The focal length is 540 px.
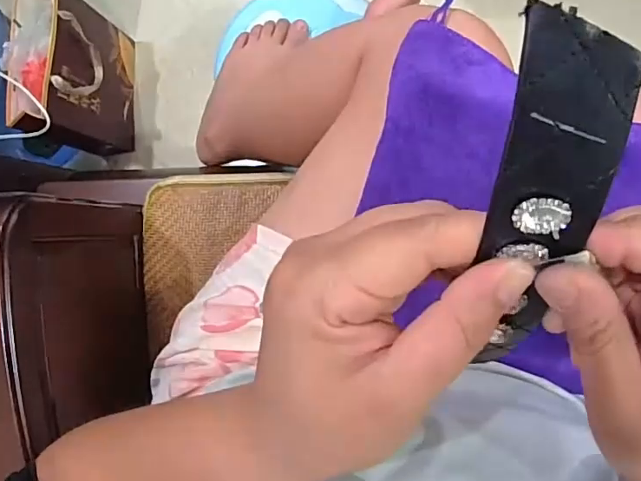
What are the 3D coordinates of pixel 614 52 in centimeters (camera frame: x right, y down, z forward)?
(7.7, -5.0, 12.0)

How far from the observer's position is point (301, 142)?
0.472 metres

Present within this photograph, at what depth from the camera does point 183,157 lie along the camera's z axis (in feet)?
3.334

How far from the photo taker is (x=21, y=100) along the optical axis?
27.99 inches

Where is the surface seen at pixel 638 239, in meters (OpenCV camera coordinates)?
(0.098, 0.001, 0.145)

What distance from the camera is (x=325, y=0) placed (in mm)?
725

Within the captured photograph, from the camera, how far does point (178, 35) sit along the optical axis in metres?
0.988

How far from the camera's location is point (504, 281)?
0.155 meters

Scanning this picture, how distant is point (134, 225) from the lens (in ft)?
1.807

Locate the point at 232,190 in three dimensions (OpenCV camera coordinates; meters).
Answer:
(-0.092, -0.050, 0.548)

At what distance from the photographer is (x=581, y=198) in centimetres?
14.2

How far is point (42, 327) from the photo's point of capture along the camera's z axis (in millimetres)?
370

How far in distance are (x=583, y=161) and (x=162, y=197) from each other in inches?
19.18
